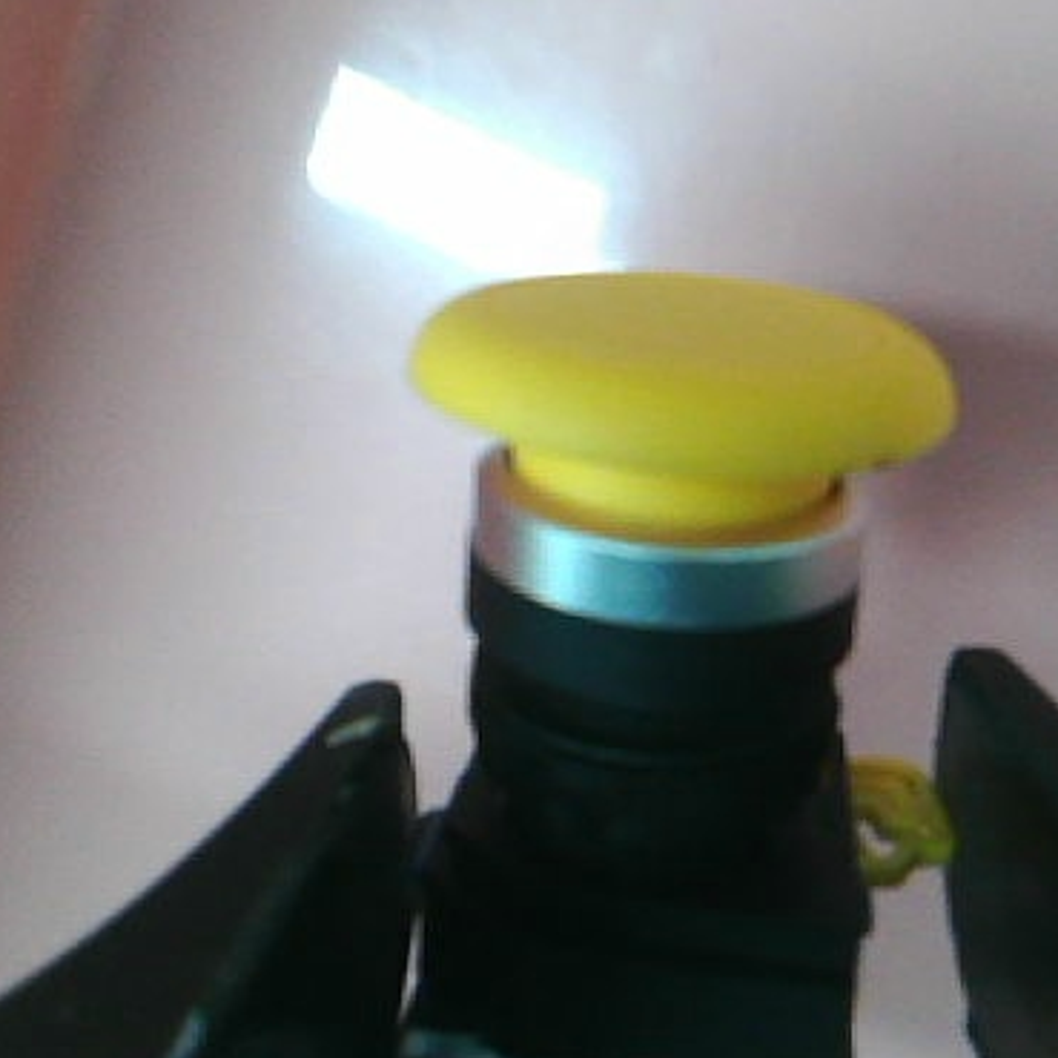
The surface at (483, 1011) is 7 cm above the table.
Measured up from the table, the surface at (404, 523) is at 0 cm.
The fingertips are 5 cm off the table.
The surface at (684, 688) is 7 cm above the table.
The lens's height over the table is 16 cm.
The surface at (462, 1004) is 7 cm above the table.
